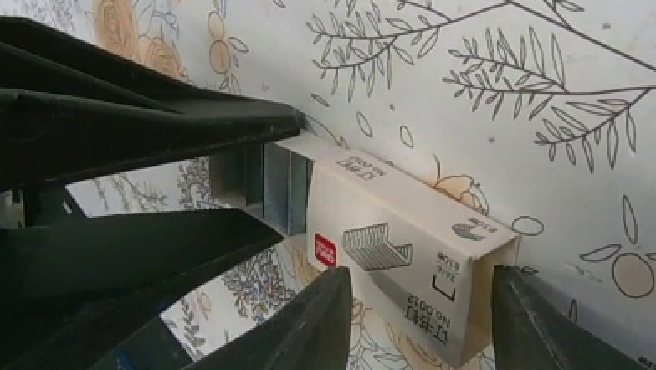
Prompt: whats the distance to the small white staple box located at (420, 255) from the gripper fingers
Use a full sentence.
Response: The distance separating the small white staple box from the fingertips is 7 mm.

